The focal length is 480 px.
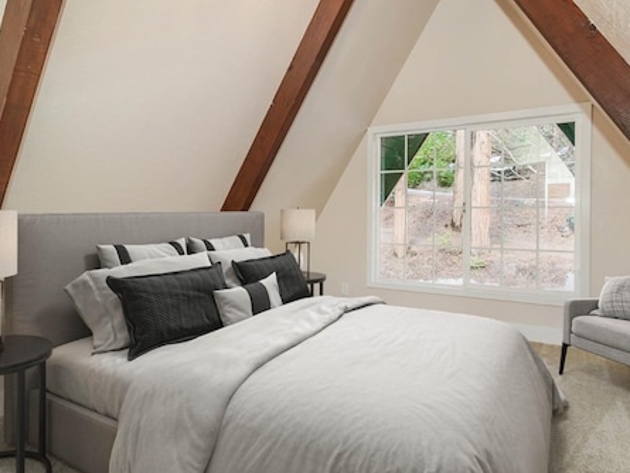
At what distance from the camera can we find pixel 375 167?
15.9 feet

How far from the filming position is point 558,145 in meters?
3.94

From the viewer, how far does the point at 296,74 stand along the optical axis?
335 cm

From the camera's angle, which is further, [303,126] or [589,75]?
[303,126]

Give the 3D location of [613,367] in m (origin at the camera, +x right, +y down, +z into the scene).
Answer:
(2.11, 0.92, 3.33)

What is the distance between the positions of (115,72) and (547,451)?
2549 millimetres

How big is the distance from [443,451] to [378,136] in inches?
153

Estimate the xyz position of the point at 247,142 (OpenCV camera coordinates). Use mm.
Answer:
(-495, -693, 3556)

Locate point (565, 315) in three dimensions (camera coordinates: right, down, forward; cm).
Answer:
(172, 54, 325)

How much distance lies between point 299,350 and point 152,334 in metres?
0.66

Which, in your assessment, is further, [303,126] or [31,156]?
[303,126]

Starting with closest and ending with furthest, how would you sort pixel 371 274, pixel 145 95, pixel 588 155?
pixel 145 95
pixel 588 155
pixel 371 274

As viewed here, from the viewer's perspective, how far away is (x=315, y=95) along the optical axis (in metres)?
3.70

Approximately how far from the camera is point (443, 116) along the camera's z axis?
4411mm

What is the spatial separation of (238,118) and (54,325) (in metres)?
1.70

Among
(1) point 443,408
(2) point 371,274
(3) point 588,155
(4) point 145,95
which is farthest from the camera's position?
(2) point 371,274

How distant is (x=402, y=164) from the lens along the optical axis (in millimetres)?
4751

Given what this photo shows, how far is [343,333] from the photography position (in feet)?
7.29

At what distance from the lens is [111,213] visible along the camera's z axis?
2.83 metres

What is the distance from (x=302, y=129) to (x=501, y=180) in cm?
184

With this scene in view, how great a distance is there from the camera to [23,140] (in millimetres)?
2228

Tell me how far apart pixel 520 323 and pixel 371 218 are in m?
1.71

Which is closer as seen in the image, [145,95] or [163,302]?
[163,302]
